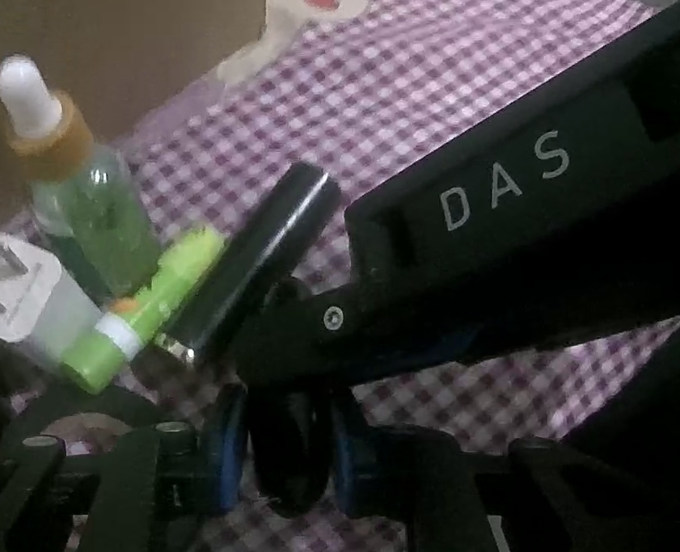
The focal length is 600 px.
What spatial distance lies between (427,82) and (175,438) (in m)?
0.194

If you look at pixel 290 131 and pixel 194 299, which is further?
pixel 290 131

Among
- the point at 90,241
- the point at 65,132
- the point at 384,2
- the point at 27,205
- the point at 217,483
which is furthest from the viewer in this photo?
the point at 384,2

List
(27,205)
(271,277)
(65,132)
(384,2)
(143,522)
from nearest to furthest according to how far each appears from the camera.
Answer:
(143,522)
(65,132)
(271,277)
(27,205)
(384,2)

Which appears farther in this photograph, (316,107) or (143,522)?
(316,107)

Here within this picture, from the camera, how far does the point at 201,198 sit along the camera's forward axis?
0.712 feet

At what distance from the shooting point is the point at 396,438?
0.107 m

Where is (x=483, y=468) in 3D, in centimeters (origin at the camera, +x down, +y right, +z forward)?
(3.1, 2.4, 9.4)

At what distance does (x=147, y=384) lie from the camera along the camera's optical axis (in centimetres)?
18.5

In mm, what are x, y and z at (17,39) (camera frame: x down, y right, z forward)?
(-73, -99, 159)

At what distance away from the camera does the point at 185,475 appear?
9.3cm

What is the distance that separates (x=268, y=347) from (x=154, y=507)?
0.054m

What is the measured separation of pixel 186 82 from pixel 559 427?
0.640 ft

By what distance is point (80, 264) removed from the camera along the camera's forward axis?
0.171 metres

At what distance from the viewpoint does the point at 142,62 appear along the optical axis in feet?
0.692

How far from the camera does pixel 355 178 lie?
22.3 centimetres

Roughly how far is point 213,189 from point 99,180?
2.60 inches

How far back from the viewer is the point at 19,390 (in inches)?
6.98

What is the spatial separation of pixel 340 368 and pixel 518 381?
3.95 inches

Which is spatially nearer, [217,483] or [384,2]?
[217,483]

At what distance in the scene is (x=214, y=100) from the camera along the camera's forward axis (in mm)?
237

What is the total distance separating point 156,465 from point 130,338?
0.095 metres

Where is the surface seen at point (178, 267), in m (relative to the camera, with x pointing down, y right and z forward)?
(-0.002, -0.050, 0.186)
